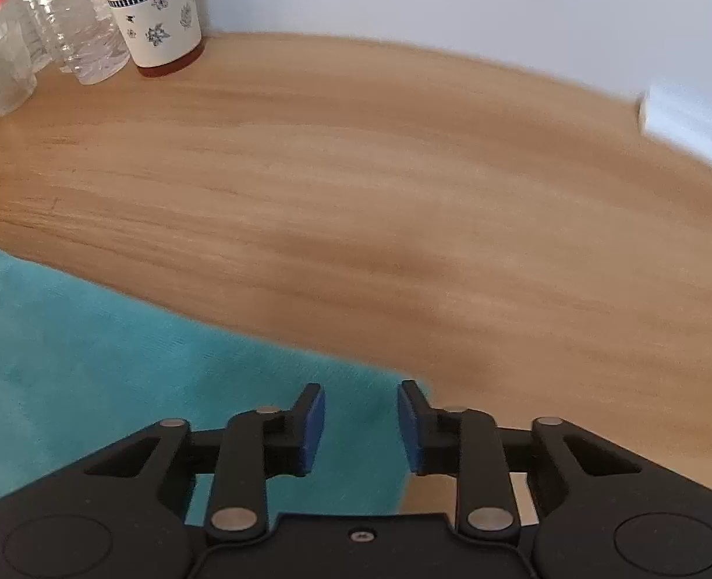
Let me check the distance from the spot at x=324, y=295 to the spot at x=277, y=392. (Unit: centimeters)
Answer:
5.6 centimeters
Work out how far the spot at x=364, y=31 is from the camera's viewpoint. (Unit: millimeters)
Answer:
327 millimeters
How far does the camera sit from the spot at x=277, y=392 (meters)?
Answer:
0.191 meters
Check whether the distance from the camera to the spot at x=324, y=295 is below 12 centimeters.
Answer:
no
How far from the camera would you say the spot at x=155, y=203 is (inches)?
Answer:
10.0 inches
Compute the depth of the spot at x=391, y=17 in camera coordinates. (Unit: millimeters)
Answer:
307 millimeters
